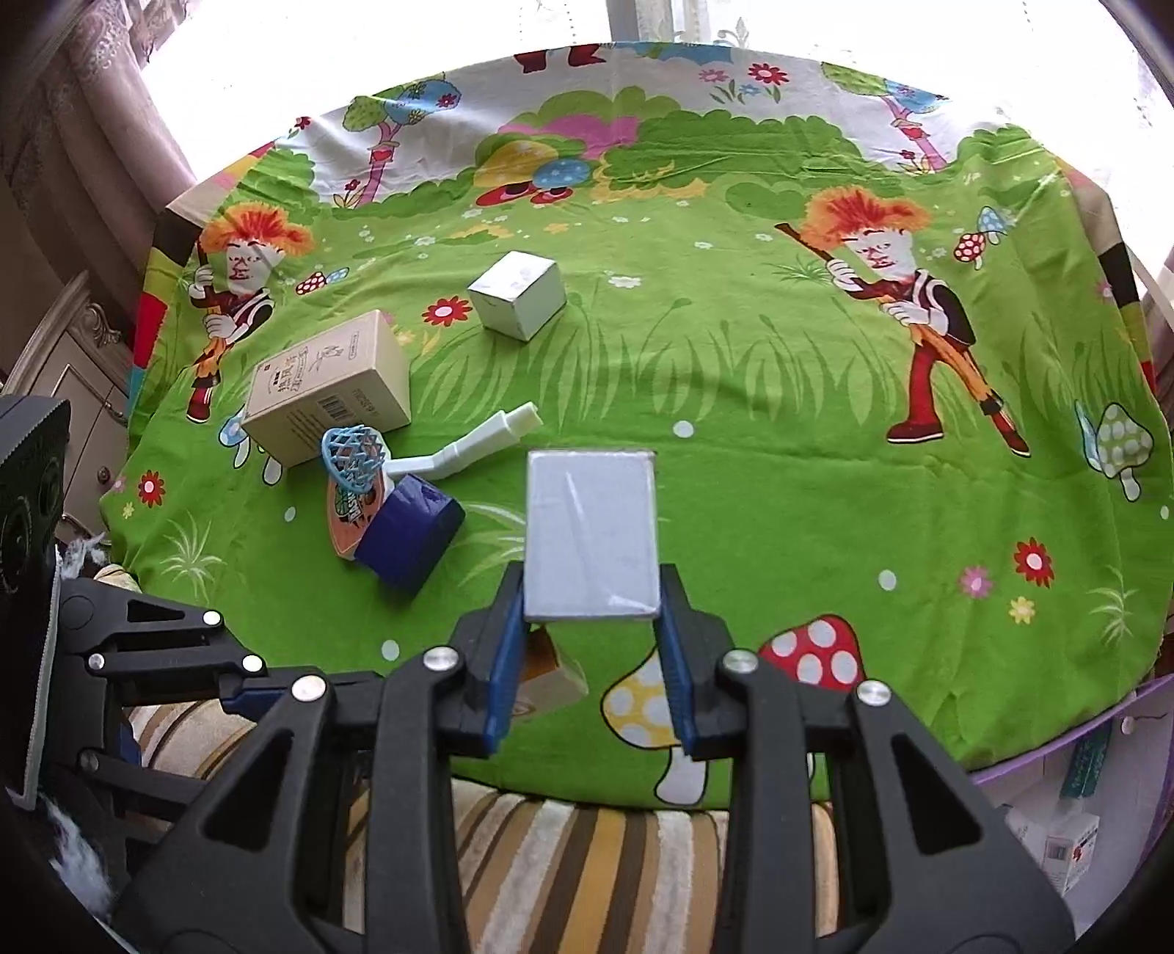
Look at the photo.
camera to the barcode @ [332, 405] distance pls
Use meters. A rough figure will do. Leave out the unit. 0.21
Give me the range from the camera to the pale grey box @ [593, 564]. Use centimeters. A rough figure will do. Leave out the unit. 11
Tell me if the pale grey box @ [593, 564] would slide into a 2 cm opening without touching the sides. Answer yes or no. no
